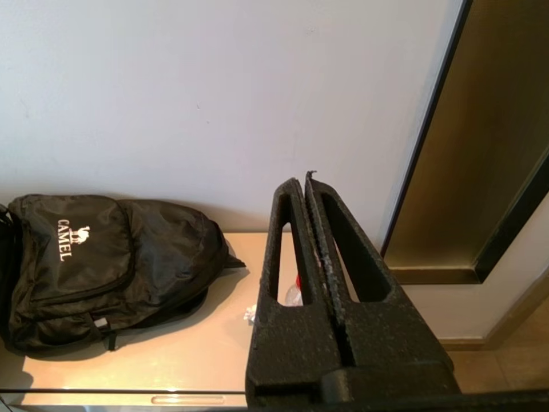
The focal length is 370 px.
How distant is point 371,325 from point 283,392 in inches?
0.92

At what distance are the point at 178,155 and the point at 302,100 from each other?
0.829 feet

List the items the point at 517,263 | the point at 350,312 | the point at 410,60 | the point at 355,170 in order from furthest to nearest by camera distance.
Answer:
1. the point at 517,263
2. the point at 355,170
3. the point at 410,60
4. the point at 350,312

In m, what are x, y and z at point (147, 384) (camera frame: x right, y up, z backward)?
(-0.217, -0.304, -0.612)

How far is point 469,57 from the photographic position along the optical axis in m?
0.556

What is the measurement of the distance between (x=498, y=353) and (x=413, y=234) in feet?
2.954

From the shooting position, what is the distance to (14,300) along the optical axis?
62.7cm

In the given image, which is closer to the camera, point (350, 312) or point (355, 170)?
point (350, 312)

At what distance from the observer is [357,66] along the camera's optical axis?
0.563 meters

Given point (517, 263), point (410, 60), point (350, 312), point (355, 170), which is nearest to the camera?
point (350, 312)

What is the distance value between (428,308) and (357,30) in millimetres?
934

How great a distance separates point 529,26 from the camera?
1.739 ft

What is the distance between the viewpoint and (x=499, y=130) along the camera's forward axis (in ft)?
2.196

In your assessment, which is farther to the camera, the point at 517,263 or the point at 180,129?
the point at 517,263

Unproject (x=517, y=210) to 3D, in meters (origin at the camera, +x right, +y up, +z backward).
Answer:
(0.532, -0.011, -0.831)

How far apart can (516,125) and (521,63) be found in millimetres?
128

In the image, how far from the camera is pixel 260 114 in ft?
2.039

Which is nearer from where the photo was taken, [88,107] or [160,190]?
[88,107]

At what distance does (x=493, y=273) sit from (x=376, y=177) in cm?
54.4

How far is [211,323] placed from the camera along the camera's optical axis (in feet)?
2.237

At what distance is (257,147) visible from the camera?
67.3 centimetres

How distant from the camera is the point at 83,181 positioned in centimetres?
73.1

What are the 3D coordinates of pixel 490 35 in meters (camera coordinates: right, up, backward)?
(0.304, 0.241, -0.534)
